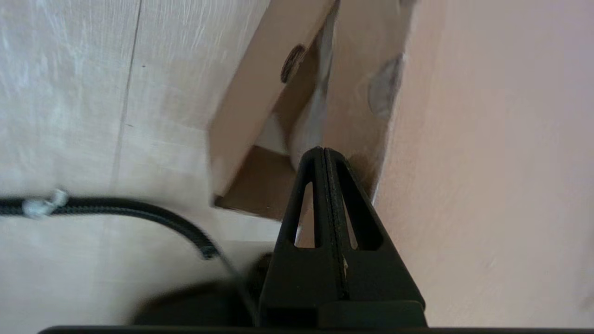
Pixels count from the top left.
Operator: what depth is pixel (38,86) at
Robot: 296 mm
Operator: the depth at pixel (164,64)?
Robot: 308 mm
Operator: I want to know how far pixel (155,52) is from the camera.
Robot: 299 mm
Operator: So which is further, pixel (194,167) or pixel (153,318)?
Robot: pixel (153,318)
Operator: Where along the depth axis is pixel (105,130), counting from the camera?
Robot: 340 mm
